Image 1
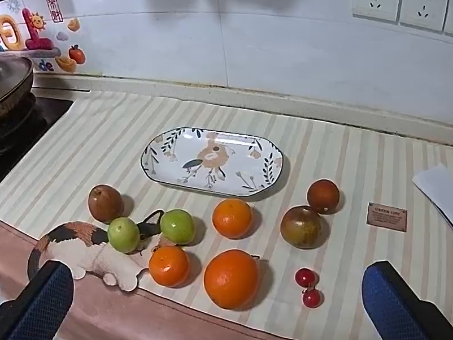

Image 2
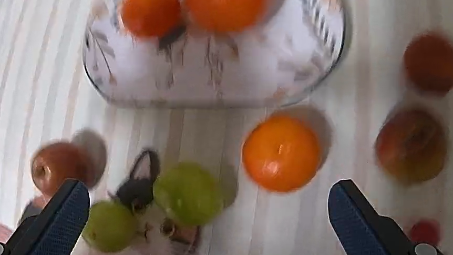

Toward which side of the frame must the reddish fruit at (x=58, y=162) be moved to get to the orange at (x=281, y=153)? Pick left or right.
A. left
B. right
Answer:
B.
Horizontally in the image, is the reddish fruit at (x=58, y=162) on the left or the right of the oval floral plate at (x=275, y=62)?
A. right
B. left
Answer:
B.
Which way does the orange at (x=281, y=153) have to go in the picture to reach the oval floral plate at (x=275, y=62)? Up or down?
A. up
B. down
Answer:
A.
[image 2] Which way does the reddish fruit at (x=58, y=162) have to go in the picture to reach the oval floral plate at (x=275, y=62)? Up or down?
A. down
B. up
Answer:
B.
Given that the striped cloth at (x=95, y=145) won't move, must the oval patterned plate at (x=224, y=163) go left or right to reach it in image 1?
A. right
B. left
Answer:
B.
